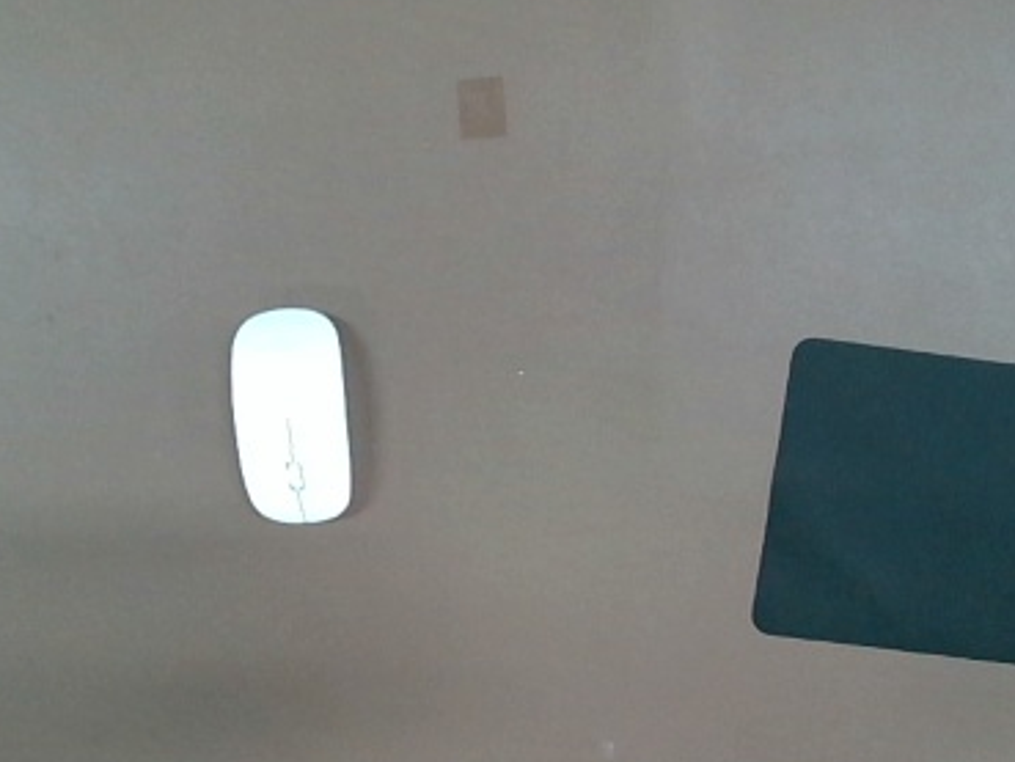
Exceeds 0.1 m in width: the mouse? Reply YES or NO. NO
